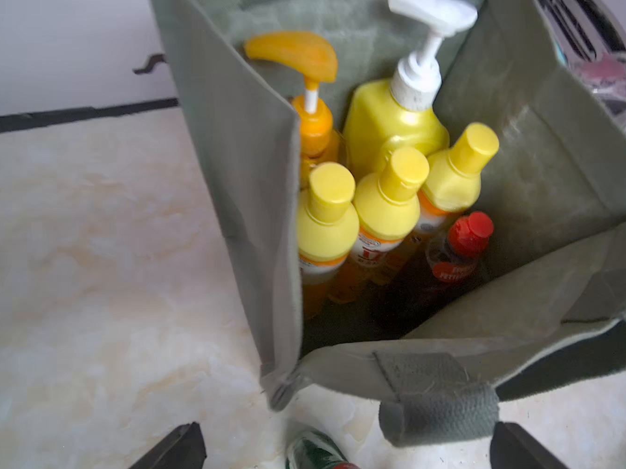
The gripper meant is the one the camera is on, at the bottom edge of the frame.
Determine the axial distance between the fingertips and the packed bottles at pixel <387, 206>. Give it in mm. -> That'd be 156 millimeters.
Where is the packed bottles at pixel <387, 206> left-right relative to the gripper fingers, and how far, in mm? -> 31 millimeters right, approximately.
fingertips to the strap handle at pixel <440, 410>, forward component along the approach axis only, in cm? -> Close to 2.6 centimeters.
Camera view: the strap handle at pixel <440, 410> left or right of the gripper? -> Right, judging by the image.
